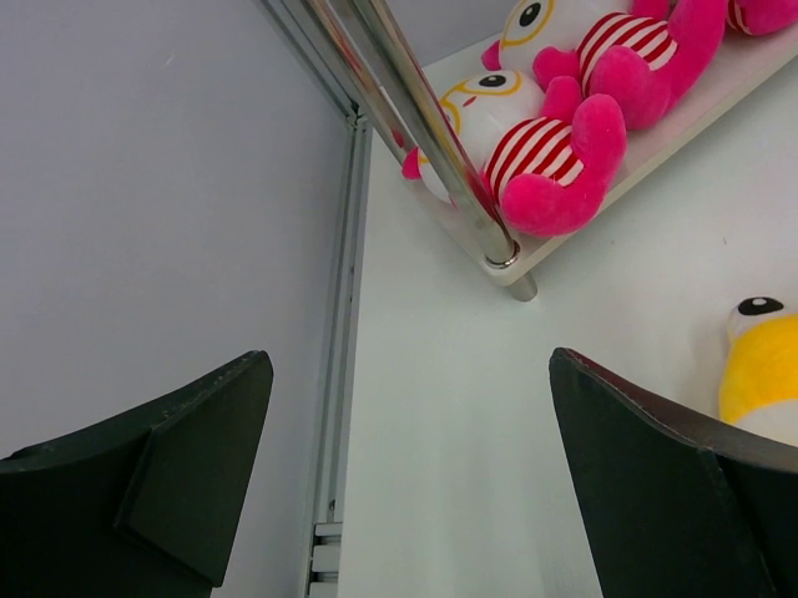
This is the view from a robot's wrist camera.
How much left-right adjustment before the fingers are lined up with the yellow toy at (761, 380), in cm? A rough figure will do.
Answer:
right: 20 cm
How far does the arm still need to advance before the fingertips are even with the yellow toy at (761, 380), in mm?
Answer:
~64 mm
